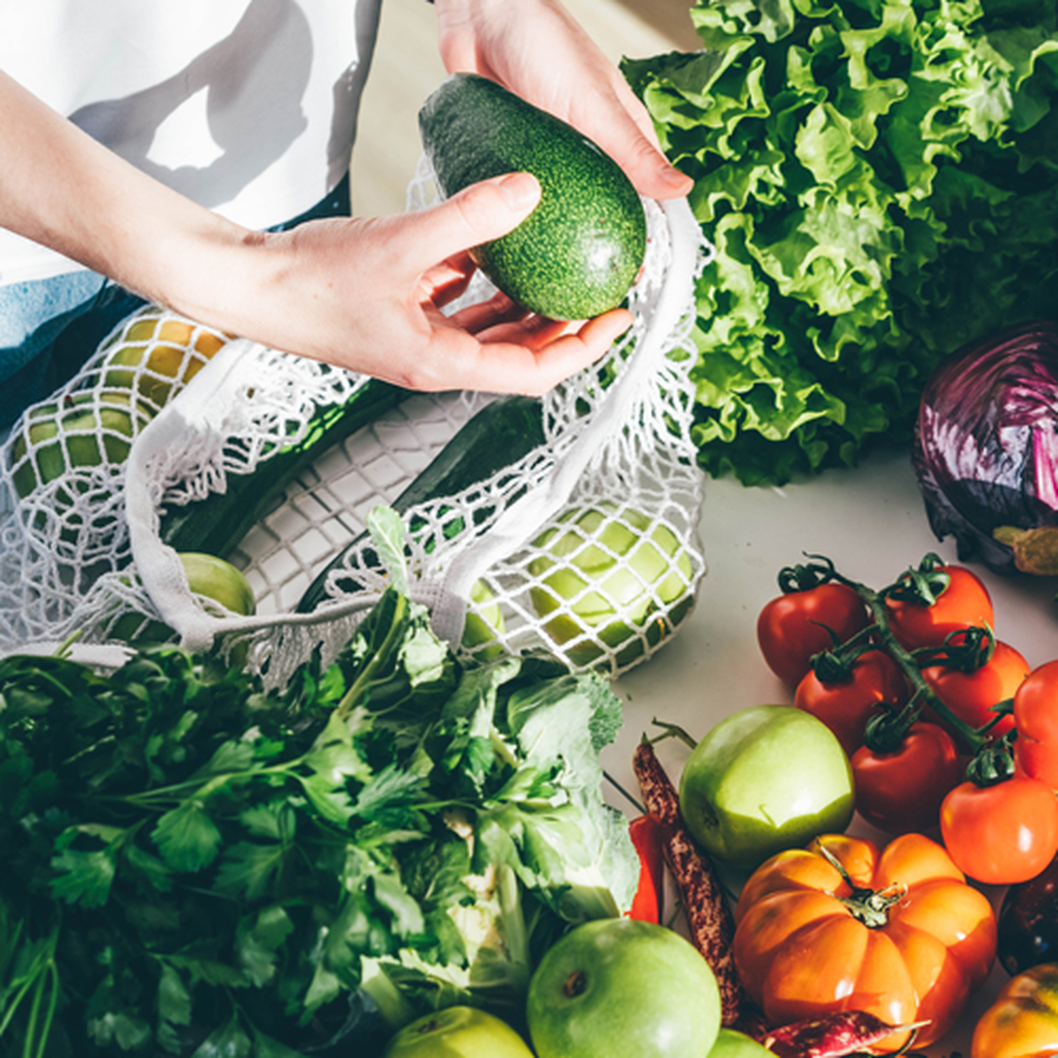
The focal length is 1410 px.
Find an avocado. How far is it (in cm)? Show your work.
Position in the image: (568, 210)
Opposite edges: (445, 81), (621, 301)
Span in pixels = sqrt((621 - 445)**2 + (301 - 81)**2) = 282 px
True span ~ 11.7 cm
Depth = focal length * true span / span in pixels = 1410 * 11.7 / 282 = 58.5 cm
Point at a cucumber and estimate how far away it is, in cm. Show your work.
Position in the image: (458, 468)
Opposite edges: (299, 604), (540, 403)
Span in pixels = sqrt((540 - 299)**2 + (604 - 403)**2) = 314 px
True span ~ 15.1 cm
Depth = focal length * true span / span in pixels = 1410 * 15.1 / 314 = 67.8 cm
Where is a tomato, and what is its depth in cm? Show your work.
Position in the image: (853, 953)
Opposite edges: (735, 929), (995, 940)
Span in pixels = sqrt((995 - 735)**2 + (940 - 929)**2) = 260 px
True span ~ 9.7 cm
Depth = focal length * true span / span in pixels = 1410 * 9.7 / 260 = 52.6 cm
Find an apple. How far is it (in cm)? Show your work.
Position in the image: (764, 786)
Opposite edges: (684, 819), (843, 752)
Span in pixels = sqrt((843 - 684)**2 + (819 - 752)**2) = 173 px
True span ~ 6.9 cm
Depth = focal length * true span / span in pixels = 1410 * 6.9 / 173 = 56.2 cm
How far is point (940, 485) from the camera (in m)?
0.67
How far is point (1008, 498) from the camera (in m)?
0.64
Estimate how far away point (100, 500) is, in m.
0.65
